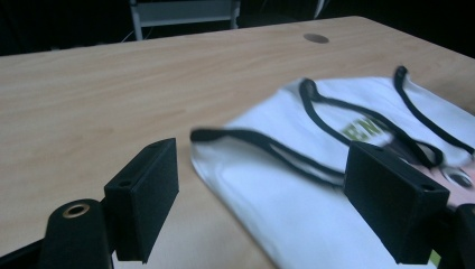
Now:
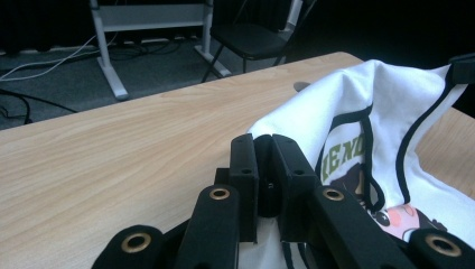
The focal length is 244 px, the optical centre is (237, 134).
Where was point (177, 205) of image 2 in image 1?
[193, 95]
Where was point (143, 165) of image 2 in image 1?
[169, 73]
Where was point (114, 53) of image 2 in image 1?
hidden
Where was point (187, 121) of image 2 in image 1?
[206, 51]
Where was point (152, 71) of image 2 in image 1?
hidden
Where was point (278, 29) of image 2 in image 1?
hidden
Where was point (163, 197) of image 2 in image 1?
[182, 90]
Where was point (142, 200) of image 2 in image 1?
[166, 90]
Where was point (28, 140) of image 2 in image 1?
[84, 55]
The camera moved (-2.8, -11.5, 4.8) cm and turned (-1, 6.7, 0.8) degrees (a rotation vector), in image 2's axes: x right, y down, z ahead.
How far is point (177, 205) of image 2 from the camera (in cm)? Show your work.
Same point in image 1: (193, 95)
Lens distortion: small
Without the rotation = (193, 95) rotated by (1, -6.7, -0.8) degrees = (162, 90)
Disparity in y = 90 - 205 = -115 px
Pixels from centre = 90 - 134 = -44 px
Depth = (focal length * move down - pixels from centre * move ahead) / disparity = (244 * (-11.5) - (-44) * 4.8) / (-115) = (-2806 - (-211.2)) / (-115) = -2594.8 / (-115) = 22.6 cm
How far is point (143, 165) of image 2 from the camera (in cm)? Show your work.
Same point in image 1: (169, 73)
Lens distortion: small
Without the rotation = (169, 73) rotated by (1, -6.7, -0.8) degrees = (136, 67)
Disparity in y = 67 - 165 = -98 px
Pixels from centre = 67 - 134 = -67 px
Depth = (focal length * move down - pixels from centre * move ahead) / disparity = (244 * (-11.5) - (-67) * 4.8) / (-98) = (-2806 - (-321.6)) / (-98) = -2484.4 / (-98) = 25.4 cm
